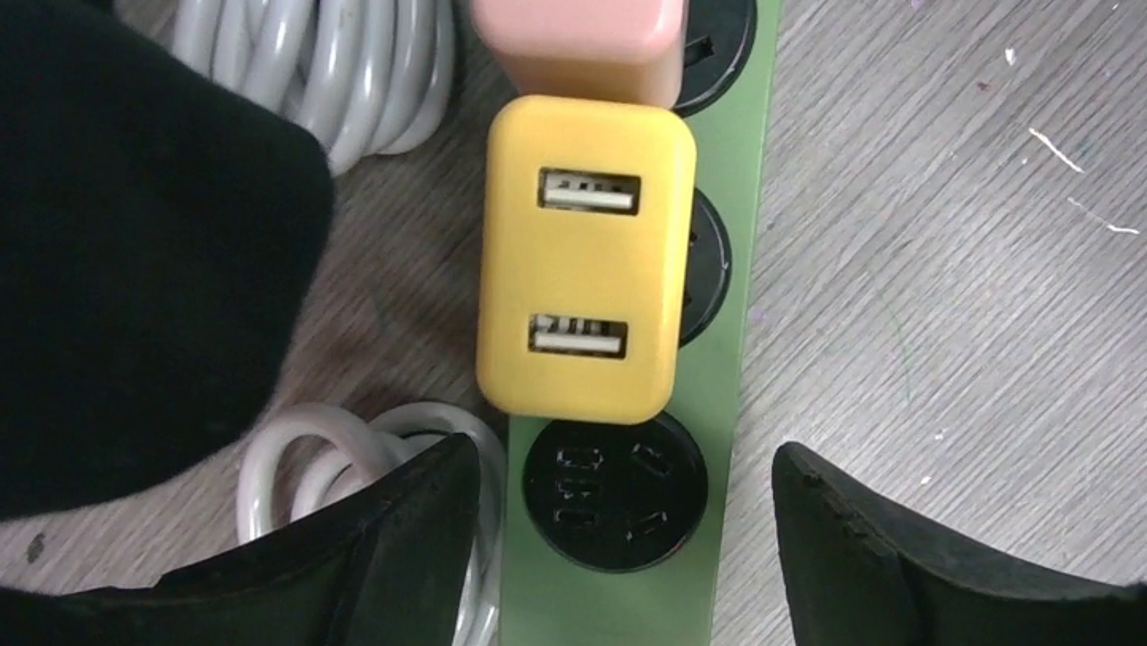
(1) How wide do my fingers need to spread to hold the yellow plug, in m? Digits only.
Solution: 0.024
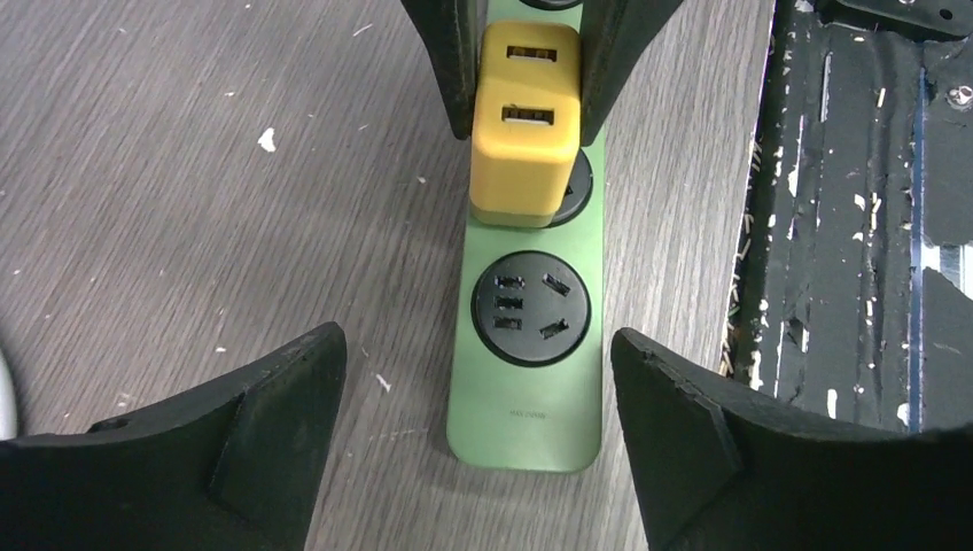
(2) How wide do my fingers need to spread to hold the socket seen at x=531, y=301, in m? Digits only.
Solution: 0.035
